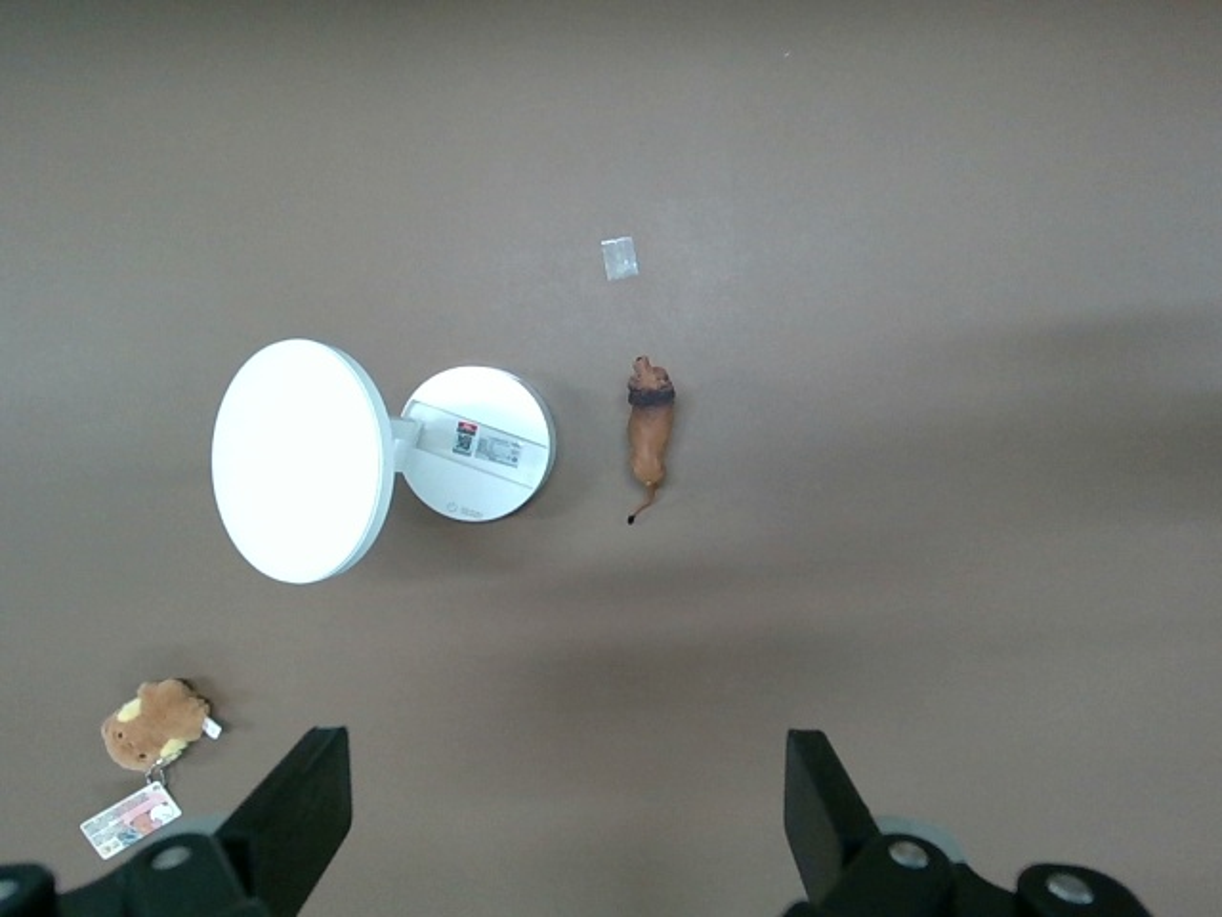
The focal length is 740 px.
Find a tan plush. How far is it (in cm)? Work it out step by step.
Location: (146, 734)
Edge pixels: (131, 701), (181, 751)
Size in the image = √((181 - 131)² + (751 - 701)²) = 71 px
Actual size ≈ 5.8 cm
Depth = focal length × actual size / size in the image = 740 × 5.8 / 71 = 60.5 cm
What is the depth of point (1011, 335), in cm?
56.0
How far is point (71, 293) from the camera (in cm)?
59.9
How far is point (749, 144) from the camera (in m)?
0.56
